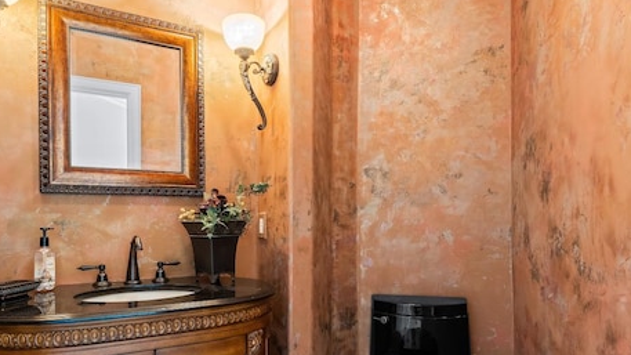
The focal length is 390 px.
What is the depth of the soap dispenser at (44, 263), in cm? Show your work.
Edges: (44, 226), (44, 292)
Real size ≈ 26.6 cm
Size in the image = 292 - 226 = 66 px
Depth = focal length · real size / size in the image = 390 · 26.6 / 66 = 157.2 cm
